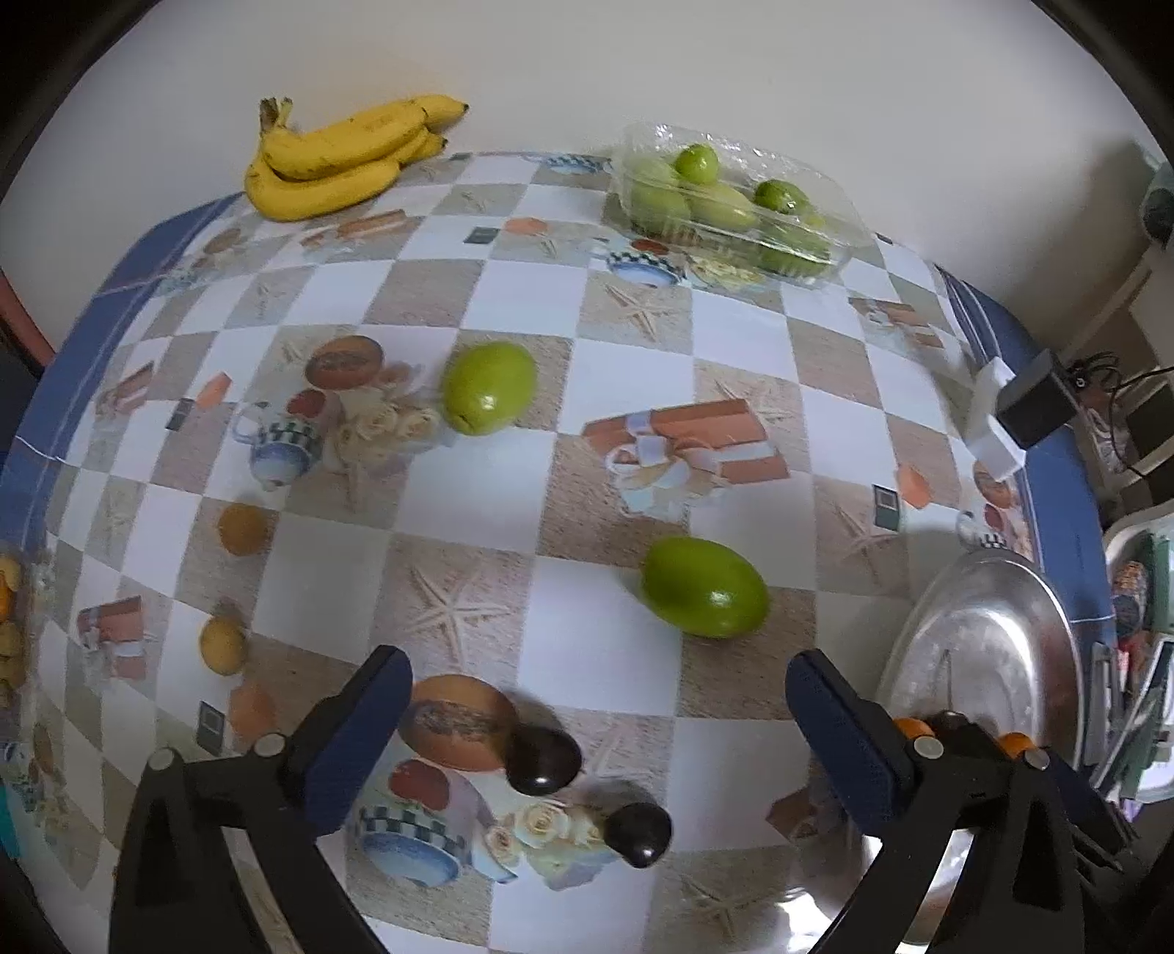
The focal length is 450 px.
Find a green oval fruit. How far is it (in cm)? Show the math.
Pixel: (698, 584)
Edges: (698, 634), (712, 542)
Apparent size = √((712 − 698)² + (634 − 542)²) = 93 px
Real size ≈ 3.6 cm
Distance from the camera = focal length × real size / apparent size = 450 × 3.6 / 93 = 17.4 cm
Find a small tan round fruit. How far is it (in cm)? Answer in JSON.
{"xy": [221, 641], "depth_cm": 14.4}
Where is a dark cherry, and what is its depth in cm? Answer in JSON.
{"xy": [544, 759], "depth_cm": 14.4}
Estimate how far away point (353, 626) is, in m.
0.173
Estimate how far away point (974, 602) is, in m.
0.192
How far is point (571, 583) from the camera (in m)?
0.189
